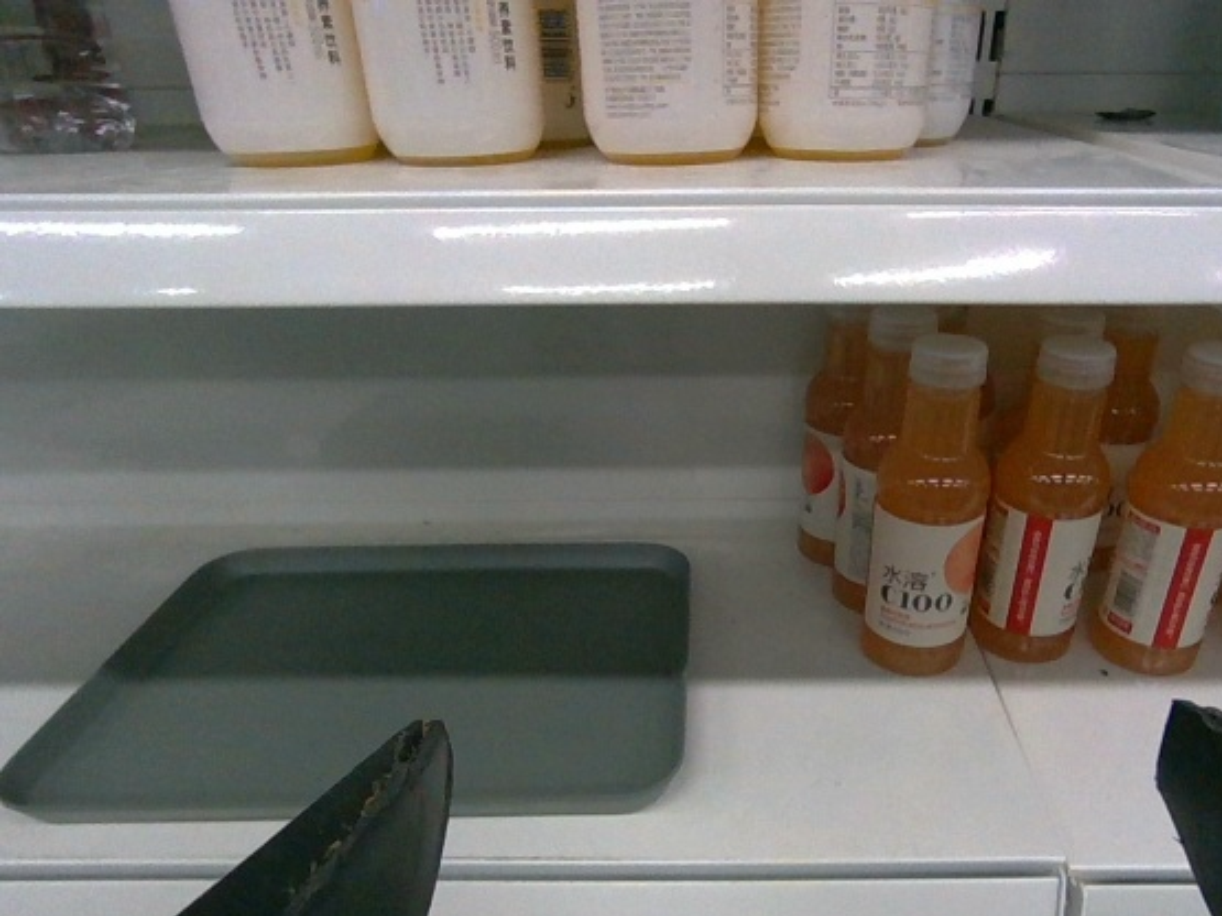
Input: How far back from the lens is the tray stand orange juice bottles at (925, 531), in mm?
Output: 495
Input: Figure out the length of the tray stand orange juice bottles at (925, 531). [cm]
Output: 20.1
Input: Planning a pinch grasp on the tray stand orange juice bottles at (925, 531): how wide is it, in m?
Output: 0.060
